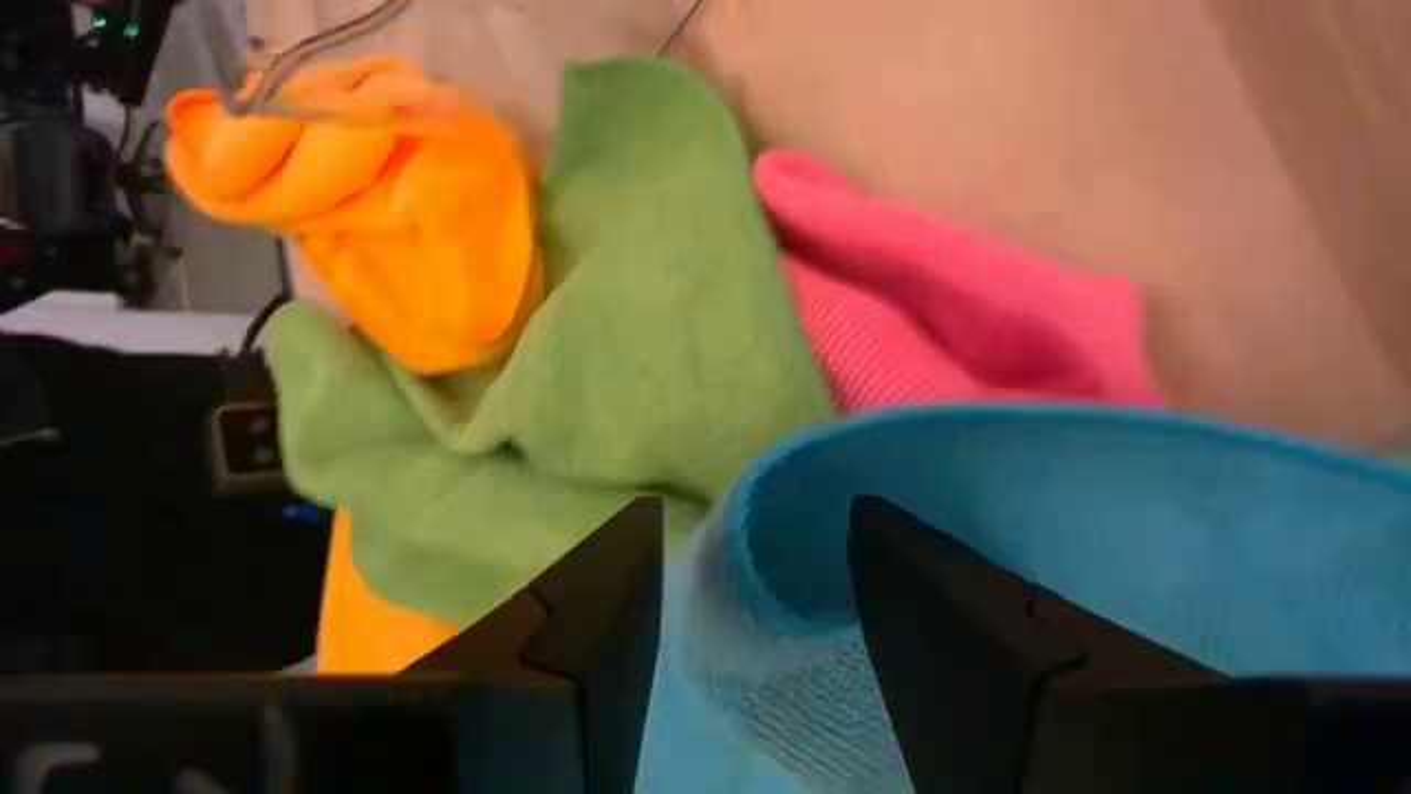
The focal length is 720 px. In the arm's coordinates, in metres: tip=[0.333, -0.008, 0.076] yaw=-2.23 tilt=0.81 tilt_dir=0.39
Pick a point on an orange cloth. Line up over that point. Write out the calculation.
Orange cloth: pixel (393, 179)
Where the gripper would land: (795, 516)
Offset right in the image ≈ -0.236 m
Offset up in the image ≈ 0.115 m
Image right, in the arm's axes = (cos(yaw), sin(yaw)) = (cos(-2.23), sin(-2.23)) = (-0.612, -0.790)
Image up, in the arm's axes = (-sin(yaw), cos(yaw)) = (0.790, -0.612)
Move = offset right * image right + offset up * image up = -0.236 * (-0.612, -0.790) + 0.115 * (0.790, -0.612) = (0.235, 0.116) m
Target = tip + move = (0.333, -0.008) + (0.235, 0.116) = (0.568, 0.108) m
Distance to move = sqrt(0.235^2 + 0.116^2) = 0.262 m
Already lined up (within 0.02 m)? 0.262 >= 0.02, so no
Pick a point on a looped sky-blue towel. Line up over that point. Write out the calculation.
Looped sky-blue towel: pixel (1222, 532)
Where the gripper would land: (795, 516)
Offset right in the image ≈ 0.051 m
Offset up in the image ≈ -0.002 m
Image right, in the arm's axes = (cos(yaw), sin(yaw)) = (cos(-2.23), sin(-2.23)) = (-0.612, -0.790)
Image up, in the arm's axes = (-sin(yaw), cos(yaw)) = (0.790, -0.612)
Move = offset right * image right + offset up * image up = 0.051 * (-0.612, -0.790) + (-0.002) * (0.790, -0.612) = (-0.033, -0.039) m
Target = tip + move = (0.333, -0.008) + (-0.033, -0.039) = (0.300, -0.047) m
Distance to move = sqrt((-0.033)^2 + (-0.039)^2) = 0.051 m
Already lined up (within 0.02 m)? 0.051 >= 0.02, so no
